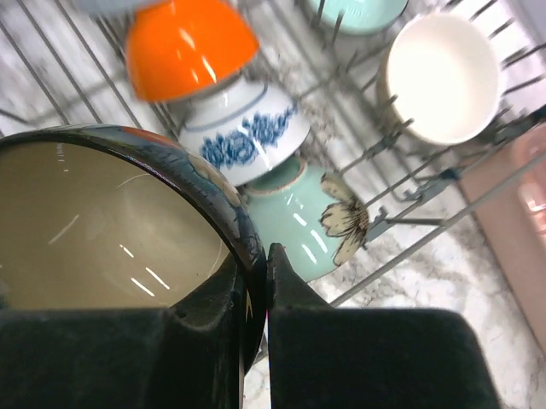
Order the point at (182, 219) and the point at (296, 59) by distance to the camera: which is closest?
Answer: That would be the point at (182, 219).
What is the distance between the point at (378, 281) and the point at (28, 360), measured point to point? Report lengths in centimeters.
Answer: Estimated: 39.5cm.
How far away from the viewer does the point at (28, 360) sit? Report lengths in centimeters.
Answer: Estimated at 3.1cm.
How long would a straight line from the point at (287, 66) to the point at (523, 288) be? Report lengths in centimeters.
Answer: Close to 37.4cm.
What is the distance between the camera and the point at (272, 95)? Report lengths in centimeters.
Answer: The depth is 25.9cm.
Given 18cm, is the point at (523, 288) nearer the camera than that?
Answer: Nope
